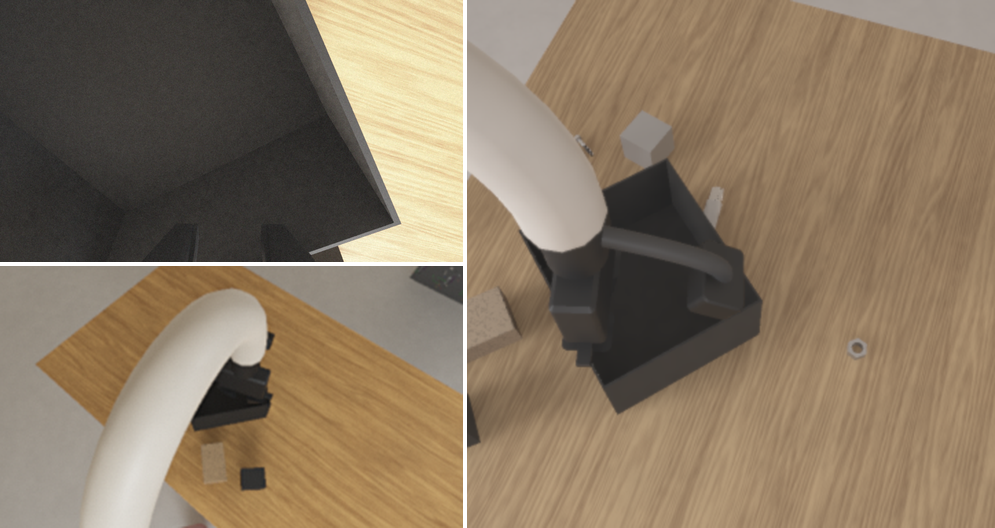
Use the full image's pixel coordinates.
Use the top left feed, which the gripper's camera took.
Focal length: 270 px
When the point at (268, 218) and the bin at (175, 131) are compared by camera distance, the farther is the bin at (175, 131).
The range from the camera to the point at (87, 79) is 145 millimetres.
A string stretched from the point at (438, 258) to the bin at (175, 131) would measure 257 millimetres.
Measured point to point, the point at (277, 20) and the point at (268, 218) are 93 millimetres apart.
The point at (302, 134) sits 157 millimetres from the camera.
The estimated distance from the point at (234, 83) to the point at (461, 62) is 121 millimetres.
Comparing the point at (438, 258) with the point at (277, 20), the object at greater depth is the point at (438, 258).
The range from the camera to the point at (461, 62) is 146 millimetres.
